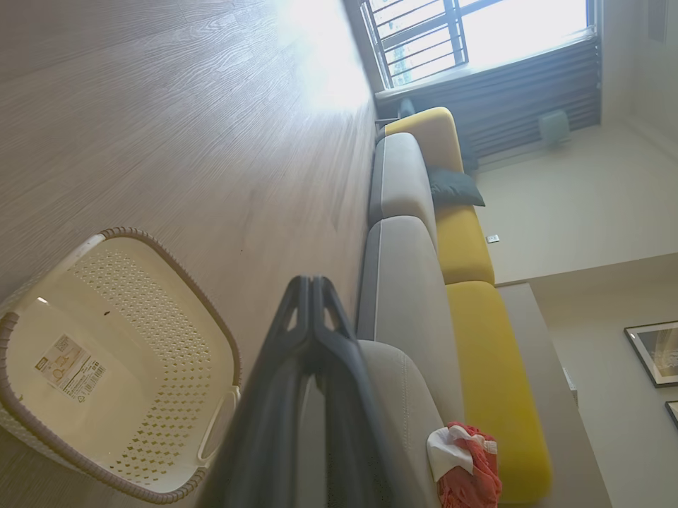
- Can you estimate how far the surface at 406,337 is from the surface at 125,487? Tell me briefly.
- Around 1.09 metres.
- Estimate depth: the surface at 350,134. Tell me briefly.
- Close to 2.22 metres.
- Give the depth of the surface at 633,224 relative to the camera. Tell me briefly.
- Somewhere near 2.61 metres.
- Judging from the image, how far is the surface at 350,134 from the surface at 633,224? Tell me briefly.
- About 2.21 metres.
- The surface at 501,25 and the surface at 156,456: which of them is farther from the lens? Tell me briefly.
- That's the surface at 501,25.
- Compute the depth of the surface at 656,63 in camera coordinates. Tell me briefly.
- Looks like 3.17 metres.
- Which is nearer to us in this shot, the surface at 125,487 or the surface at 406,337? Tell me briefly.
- The surface at 125,487, by the look of it.
